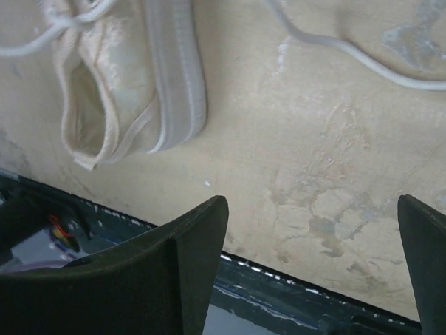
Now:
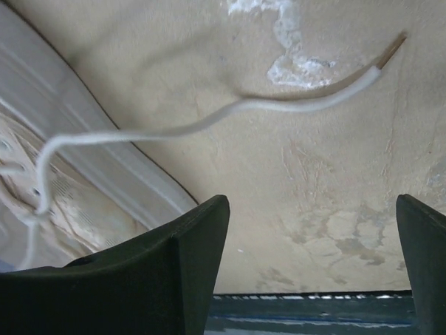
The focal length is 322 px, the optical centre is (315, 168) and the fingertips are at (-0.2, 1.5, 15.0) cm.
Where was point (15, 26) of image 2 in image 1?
out of view
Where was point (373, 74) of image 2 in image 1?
out of view
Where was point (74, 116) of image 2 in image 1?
out of view
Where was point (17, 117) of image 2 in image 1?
out of view
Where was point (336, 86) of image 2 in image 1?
[431, 76]
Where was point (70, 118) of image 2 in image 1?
out of view
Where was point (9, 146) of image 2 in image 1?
out of view
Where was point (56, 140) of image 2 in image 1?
out of view
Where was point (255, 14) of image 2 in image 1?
out of view
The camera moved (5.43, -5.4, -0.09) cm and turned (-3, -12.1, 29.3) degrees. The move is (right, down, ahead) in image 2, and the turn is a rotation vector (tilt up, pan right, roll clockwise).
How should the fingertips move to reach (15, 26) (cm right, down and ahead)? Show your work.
Same point in image 1: out of view, so can't triangulate
Depth by eye: about 17.1 cm
Right of the camera: about -16.1 cm
Down from the camera: about -7.6 cm
Offset = (right, down, depth) - fingertips = (-16.1, -7.6, 17.1) - (-0.2, 1.5, 15.0) = (-15.9, -9.1, 2.1) cm
Is that point where the fingertips would close? no
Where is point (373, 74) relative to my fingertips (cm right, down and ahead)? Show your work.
Same point in image 1: out of view, so can't triangulate
Depth by eye: about 14.9 cm
Right of the camera = (x - centre x) * depth / focal length = (373 - 315) * 14.9 / 322 = 2.7 cm
Down from the camera = (y - centre y) * depth / focal length = (74 - 168) * 14.9 / 322 = -4.3 cm
Offset = (right, down, depth) - fingertips = (2.7, -4.3, 14.9) - (-0.2, 1.5, 15.0) = (2.9, -5.8, -0.1) cm
Is that point where the fingertips would close? no
